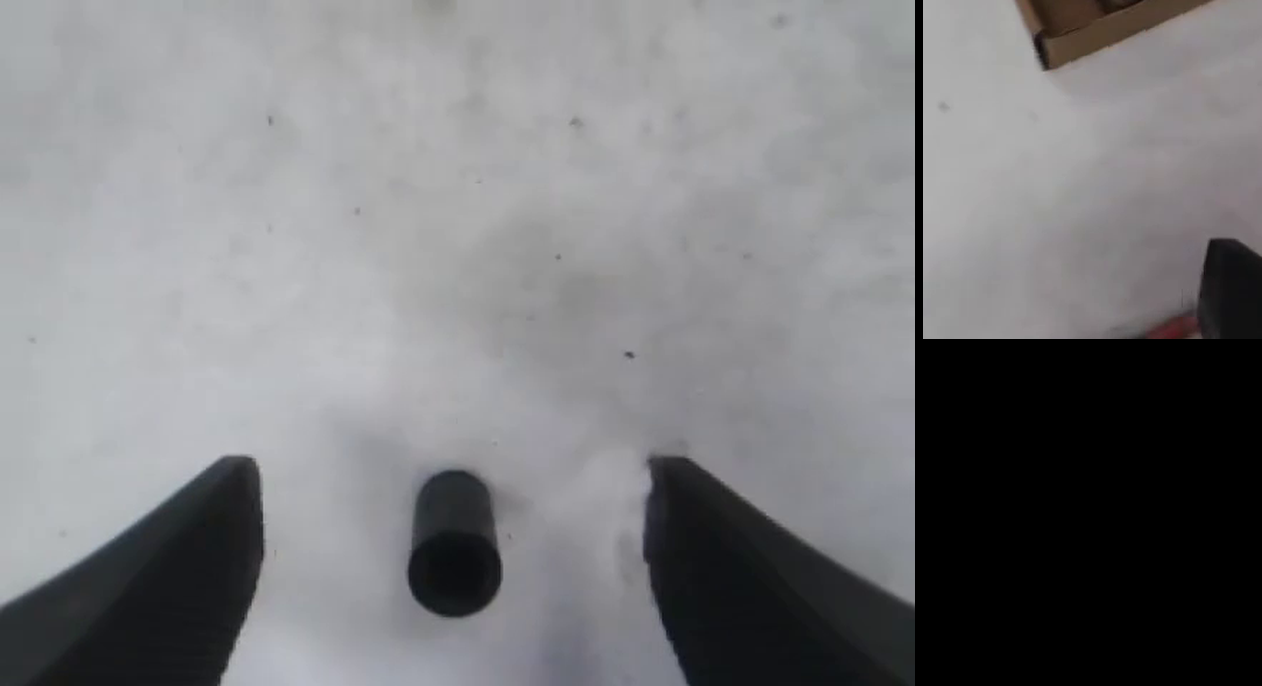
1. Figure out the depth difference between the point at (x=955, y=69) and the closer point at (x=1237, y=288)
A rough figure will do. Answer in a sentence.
Relative to the point at (x=1237, y=288), the point at (x=955, y=69) is further back by 0.18 meters.
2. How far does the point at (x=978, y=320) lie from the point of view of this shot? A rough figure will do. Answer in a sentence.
The distance between the camera and the point at (x=978, y=320) comes out to 0.26 meters.
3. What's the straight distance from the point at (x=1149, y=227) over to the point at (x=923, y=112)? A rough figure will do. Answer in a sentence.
The segment joining the point at (x=1149, y=227) and the point at (x=923, y=112) has a length of 0.12 meters.
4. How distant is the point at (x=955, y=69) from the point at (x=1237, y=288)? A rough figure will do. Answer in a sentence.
The point at (x=955, y=69) lies at a distance from the point at (x=1237, y=288) of about 0.21 meters.
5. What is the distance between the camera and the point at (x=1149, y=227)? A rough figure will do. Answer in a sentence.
The point at (x=1149, y=227) appears at a camera distance of 0.26 meters.
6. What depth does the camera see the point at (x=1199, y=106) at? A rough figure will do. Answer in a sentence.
Measured from the camera, the point at (x=1199, y=106) is 0.27 meters away.
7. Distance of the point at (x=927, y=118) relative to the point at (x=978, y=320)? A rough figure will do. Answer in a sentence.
Going straight from the point at (x=978, y=320) to the point at (x=927, y=118) covers 0.10 meters.
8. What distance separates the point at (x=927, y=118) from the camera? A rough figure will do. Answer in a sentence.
From the viewpoint of this photo, the point at (x=927, y=118) is 0.28 meters away.
